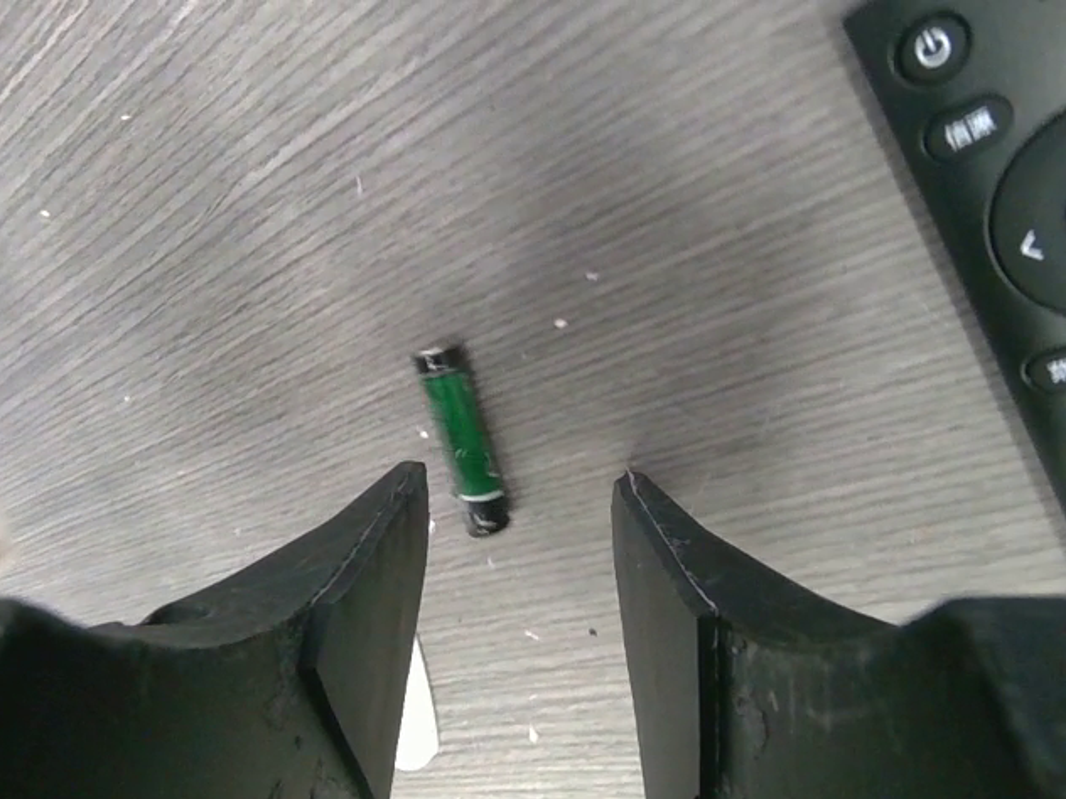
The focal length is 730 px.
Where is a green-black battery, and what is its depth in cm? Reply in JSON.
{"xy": [442, 363], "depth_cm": 15.7}
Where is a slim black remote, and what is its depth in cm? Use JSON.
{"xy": [1063, 101], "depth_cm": 9.1}
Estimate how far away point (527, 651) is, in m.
0.180
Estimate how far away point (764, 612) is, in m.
0.078
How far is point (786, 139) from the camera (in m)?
0.116
